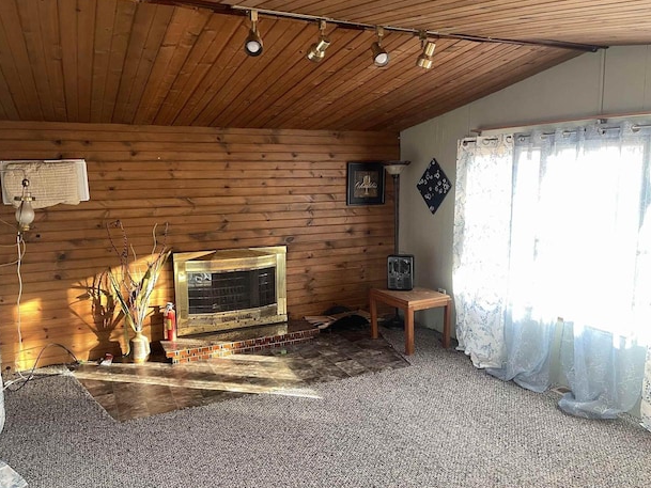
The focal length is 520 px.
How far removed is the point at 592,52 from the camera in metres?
3.59

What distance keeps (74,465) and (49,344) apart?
176 centimetres

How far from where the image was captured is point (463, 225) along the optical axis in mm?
4634

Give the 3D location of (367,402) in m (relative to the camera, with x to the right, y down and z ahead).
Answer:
(0.30, 1.12, 3.71)

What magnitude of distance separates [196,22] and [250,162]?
7.68 ft

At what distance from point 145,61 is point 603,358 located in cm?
350

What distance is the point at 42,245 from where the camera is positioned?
4239 mm

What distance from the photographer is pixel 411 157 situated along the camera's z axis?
5.51m

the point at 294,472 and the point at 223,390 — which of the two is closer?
the point at 294,472

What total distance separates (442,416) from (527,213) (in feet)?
5.50

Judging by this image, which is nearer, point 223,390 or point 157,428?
point 157,428

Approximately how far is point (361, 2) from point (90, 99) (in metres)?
2.22

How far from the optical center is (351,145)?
5460 millimetres

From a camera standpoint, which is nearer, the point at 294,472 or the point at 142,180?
the point at 294,472

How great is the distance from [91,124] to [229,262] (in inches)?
65.1

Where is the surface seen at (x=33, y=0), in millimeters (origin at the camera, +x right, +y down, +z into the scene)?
(-1245, -1040, 2221)

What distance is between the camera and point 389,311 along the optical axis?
5.88 metres

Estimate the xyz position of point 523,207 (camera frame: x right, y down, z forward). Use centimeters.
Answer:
(153, -28, 407)

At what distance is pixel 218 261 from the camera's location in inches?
190

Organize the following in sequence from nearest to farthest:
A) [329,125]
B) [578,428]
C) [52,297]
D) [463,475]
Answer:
[463,475] → [578,428] → [52,297] → [329,125]

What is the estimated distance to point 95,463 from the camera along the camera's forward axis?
2930mm

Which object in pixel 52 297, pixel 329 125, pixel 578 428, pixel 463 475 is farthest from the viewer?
pixel 329 125

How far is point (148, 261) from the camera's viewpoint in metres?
4.65
